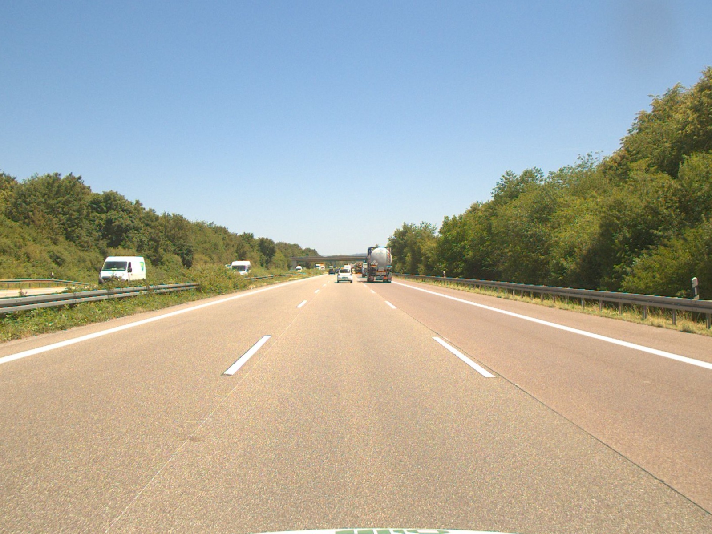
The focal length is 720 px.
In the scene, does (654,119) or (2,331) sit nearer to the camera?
(2,331)

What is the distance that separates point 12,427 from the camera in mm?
6919

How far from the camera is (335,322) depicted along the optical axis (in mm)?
20105

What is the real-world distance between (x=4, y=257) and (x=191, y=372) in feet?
212

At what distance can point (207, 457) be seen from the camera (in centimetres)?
582

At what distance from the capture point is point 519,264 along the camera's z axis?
60.5m

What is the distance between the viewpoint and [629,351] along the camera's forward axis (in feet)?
44.8

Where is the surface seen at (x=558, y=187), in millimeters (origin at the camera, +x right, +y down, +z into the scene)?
(16591, -6244, 58894)

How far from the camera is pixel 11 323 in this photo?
17.0 metres

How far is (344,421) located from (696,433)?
3.39 m

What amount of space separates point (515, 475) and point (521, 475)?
0.17ft

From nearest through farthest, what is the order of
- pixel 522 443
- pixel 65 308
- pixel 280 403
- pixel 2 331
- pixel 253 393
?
1. pixel 522 443
2. pixel 280 403
3. pixel 253 393
4. pixel 2 331
5. pixel 65 308

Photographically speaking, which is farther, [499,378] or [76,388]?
[499,378]

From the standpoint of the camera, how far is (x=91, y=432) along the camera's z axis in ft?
21.9

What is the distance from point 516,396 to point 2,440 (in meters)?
5.60

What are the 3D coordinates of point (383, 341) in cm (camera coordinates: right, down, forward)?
(58, 150, 1508)

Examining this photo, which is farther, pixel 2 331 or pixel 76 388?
pixel 2 331

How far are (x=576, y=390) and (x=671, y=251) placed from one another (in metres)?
25.5

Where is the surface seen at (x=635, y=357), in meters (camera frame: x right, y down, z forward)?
(4.94, 1.52, 12.73)

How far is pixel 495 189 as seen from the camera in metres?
79.5

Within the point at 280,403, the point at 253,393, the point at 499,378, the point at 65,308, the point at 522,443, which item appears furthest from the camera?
the point at 65,308

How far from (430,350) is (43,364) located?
6718 millimetres

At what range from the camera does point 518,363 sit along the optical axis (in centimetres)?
1173
